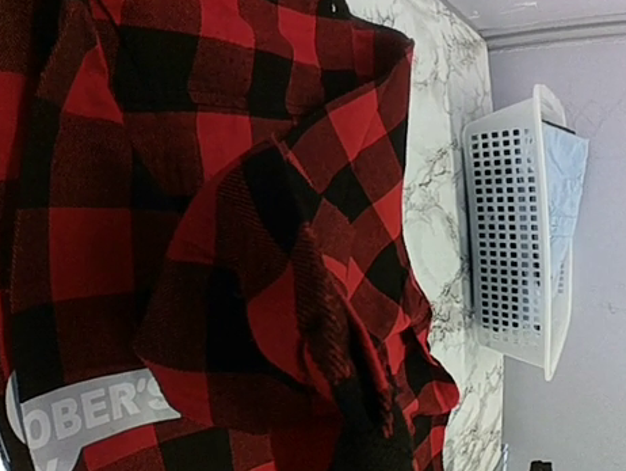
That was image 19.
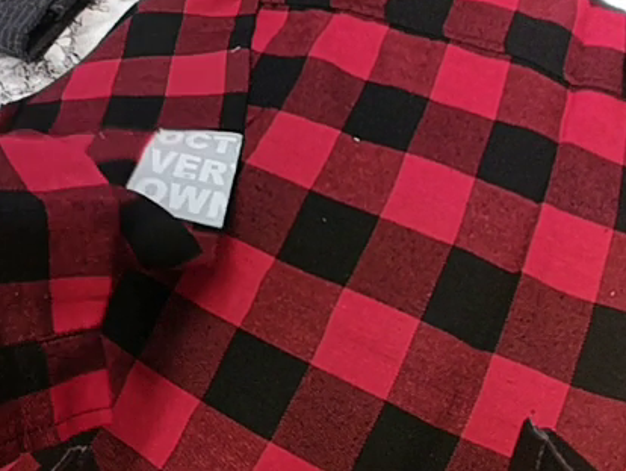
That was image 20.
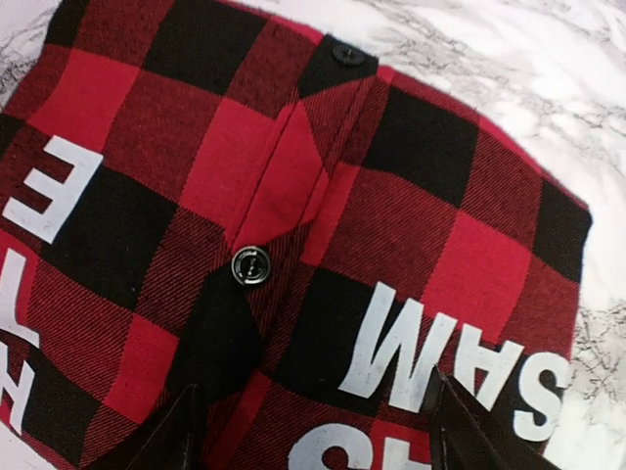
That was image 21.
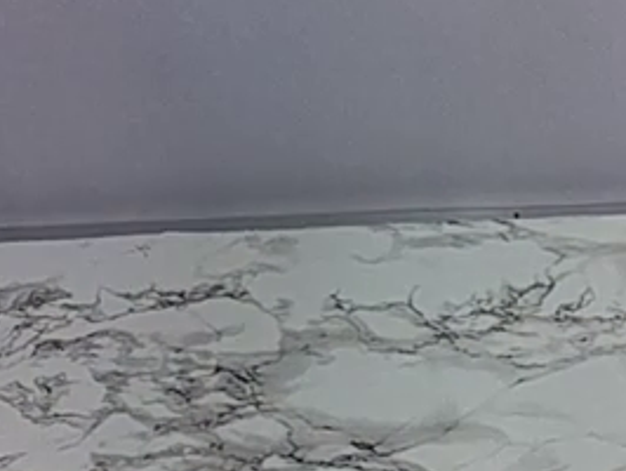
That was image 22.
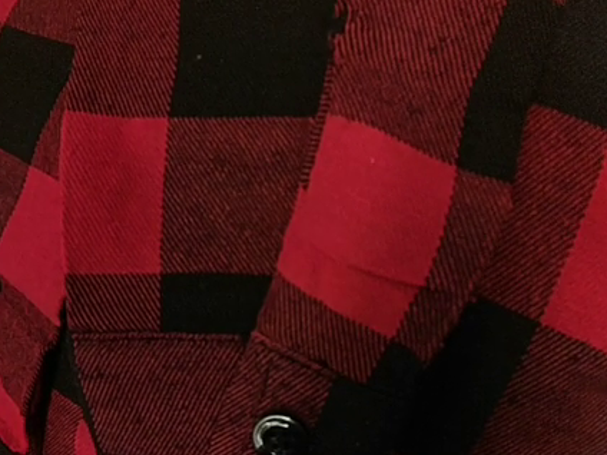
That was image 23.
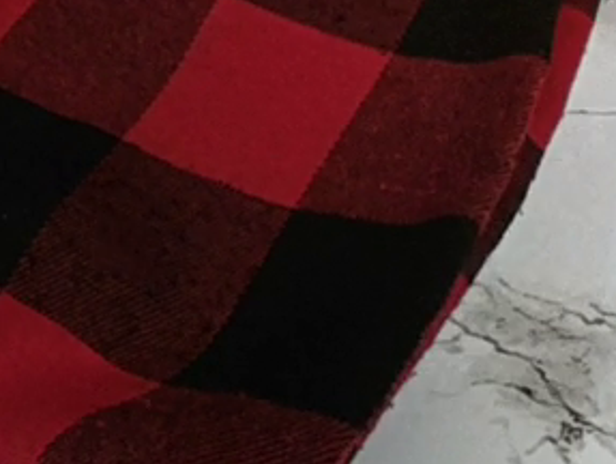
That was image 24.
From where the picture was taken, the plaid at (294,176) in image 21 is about 10.8 cm away.
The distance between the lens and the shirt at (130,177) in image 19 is 18.1 cm.
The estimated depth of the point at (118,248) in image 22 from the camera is 63.3 cm.
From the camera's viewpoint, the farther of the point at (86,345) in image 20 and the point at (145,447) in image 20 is the point at (145,447) in image 20.
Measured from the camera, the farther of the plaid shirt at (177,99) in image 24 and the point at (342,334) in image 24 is the plaid shirt at (177,99) in image 24.
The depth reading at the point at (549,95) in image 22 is 53.1 cm.
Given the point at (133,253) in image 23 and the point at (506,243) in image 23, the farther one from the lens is the point at (133,253) in image 23.
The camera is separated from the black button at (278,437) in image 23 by 9.3 cm.
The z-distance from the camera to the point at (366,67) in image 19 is 31.8 cm.
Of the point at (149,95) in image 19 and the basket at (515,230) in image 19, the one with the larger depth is the basket at (515,230) in image 19.
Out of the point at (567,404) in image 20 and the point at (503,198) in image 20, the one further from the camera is the point at (503,198) in image 20.
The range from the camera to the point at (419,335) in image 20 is 23.1 cm.
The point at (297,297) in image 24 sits 12.7 cm from the camera.
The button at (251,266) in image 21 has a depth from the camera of 10.2 cm.
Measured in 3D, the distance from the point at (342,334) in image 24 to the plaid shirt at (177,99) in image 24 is 5.9 cm.
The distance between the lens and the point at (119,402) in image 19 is 17.5 cm.
